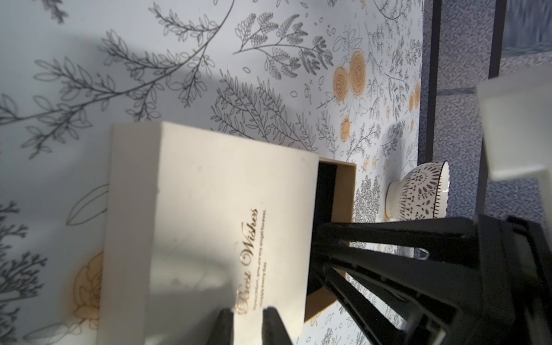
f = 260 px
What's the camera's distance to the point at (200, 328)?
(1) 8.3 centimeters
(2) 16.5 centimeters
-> 1
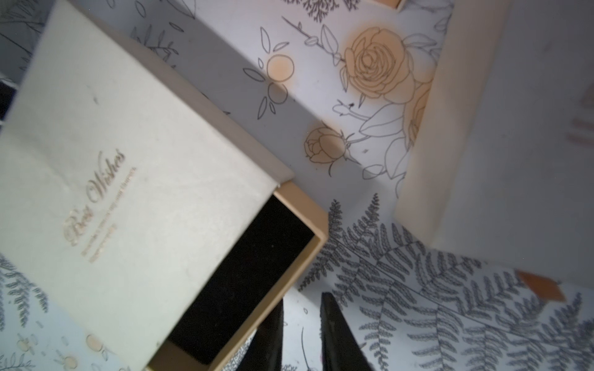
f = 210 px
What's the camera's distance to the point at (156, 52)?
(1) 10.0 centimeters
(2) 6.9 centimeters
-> 1
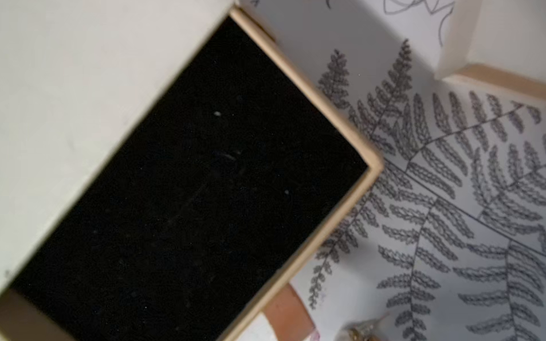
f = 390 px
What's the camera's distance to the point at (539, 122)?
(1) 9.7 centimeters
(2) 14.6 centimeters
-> 1
